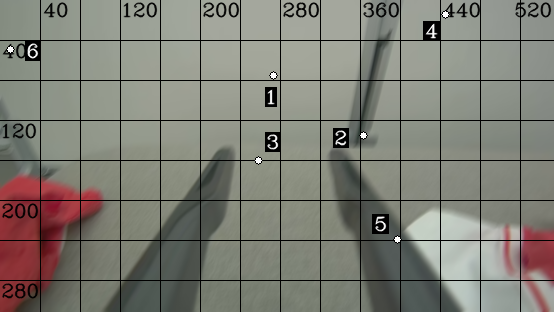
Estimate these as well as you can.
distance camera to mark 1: 24.1 inches.
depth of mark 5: 2.6 inches.
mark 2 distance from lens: 27.4 inches.
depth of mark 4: 20.0 inches.
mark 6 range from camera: 24.5 inches.
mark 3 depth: 14.0 inches.
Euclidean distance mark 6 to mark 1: 27.0 inches.
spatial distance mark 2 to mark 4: 13.5 inches.
